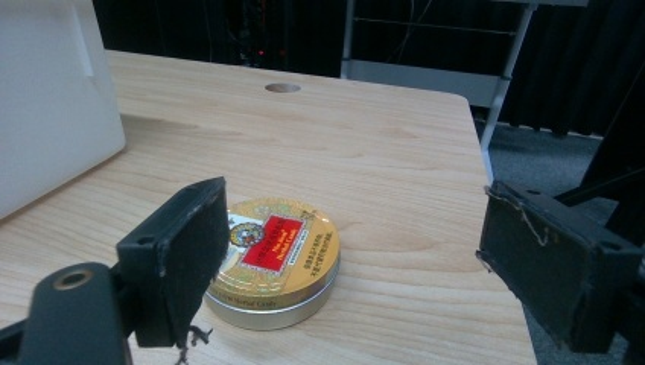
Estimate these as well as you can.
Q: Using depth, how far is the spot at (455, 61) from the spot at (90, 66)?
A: That's roughly 187.2 cm.
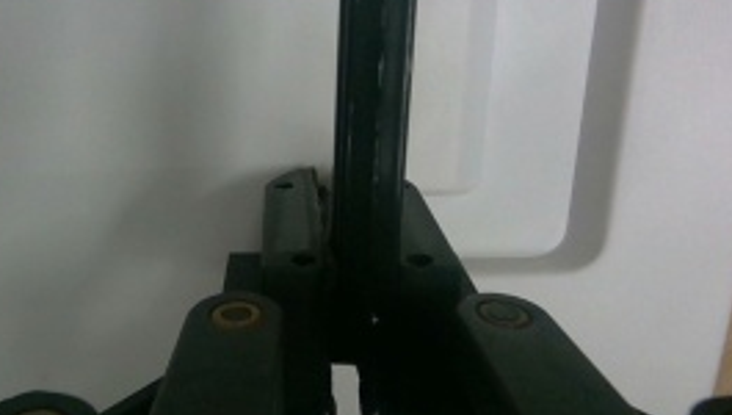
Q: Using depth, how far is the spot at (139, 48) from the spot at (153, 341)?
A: That's roughly 7.1 cm.
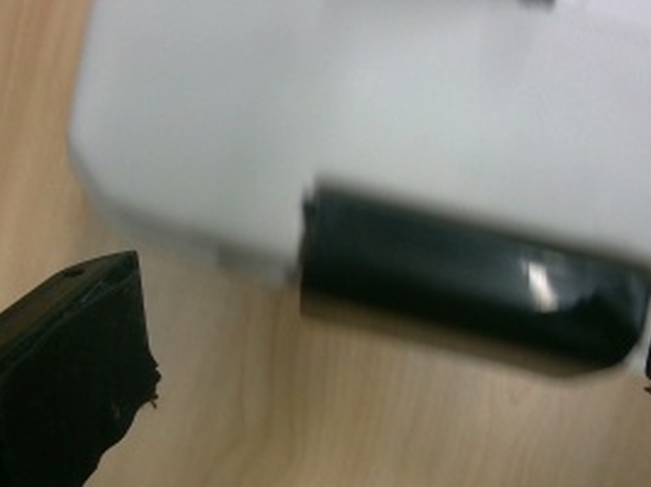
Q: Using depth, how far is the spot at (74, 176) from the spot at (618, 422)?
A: That's roughly 28.2 cm.
